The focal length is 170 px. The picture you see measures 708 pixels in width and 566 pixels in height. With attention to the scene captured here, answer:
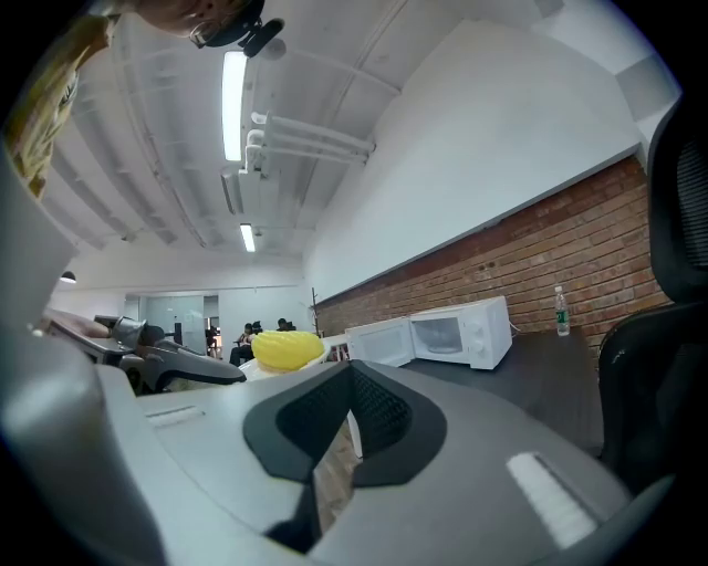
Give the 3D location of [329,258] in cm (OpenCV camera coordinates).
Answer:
(-48.1, -37.8, 295.5)

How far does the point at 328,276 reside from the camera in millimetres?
3041

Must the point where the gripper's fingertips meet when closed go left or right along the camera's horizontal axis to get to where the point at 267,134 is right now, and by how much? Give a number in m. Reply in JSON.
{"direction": "left", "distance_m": 0.860}

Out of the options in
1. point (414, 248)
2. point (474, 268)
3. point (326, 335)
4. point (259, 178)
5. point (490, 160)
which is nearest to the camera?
point (490, 160)

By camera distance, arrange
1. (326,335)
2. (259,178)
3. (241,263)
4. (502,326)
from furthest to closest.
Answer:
1. (241,263)
2. (326,335)
3. (259,178)
4. (502,326)

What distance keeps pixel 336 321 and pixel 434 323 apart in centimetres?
246.0

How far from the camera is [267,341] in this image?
0.708 ft

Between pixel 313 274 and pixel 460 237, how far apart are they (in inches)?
134.11

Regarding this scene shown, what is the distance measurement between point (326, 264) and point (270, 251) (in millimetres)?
2541

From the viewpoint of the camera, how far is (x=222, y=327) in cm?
364.4

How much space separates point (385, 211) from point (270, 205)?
69.10 inches

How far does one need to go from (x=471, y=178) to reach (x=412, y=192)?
0.51m

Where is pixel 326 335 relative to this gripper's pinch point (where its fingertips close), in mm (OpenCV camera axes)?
(-668, 1258, 3637)

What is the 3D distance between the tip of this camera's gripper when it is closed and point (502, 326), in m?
0.79

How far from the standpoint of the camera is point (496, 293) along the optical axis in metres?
0.86

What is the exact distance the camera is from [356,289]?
2.39m

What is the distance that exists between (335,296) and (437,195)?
2.44 meters

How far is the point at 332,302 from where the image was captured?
329.1 cm

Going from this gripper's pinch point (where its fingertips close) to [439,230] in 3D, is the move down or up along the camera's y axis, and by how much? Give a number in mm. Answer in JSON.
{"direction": "up", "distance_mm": 389}

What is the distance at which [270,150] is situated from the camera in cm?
136.5

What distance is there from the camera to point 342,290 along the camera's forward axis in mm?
2531

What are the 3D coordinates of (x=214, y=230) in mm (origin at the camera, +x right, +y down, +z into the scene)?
(-3484, -1198, 3304)

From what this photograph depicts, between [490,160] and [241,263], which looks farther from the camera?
[241,263]

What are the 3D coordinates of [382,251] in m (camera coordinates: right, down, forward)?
(0.261, -0.276, 1.636)

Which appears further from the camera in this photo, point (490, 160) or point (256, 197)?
point (256, 197)

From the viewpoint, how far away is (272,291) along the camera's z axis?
4391 millimetres

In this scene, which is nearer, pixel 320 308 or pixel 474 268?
pixel 474 268
